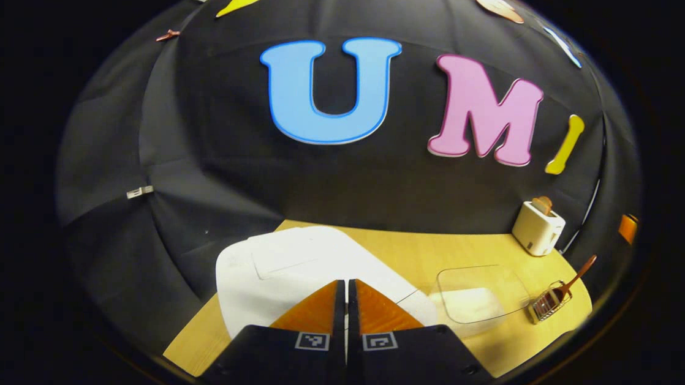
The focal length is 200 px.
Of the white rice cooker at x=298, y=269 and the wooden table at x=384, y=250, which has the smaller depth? the white rice cooker
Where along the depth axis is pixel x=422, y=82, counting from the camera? 35.9 cm
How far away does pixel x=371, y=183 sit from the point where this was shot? 53.6 cm
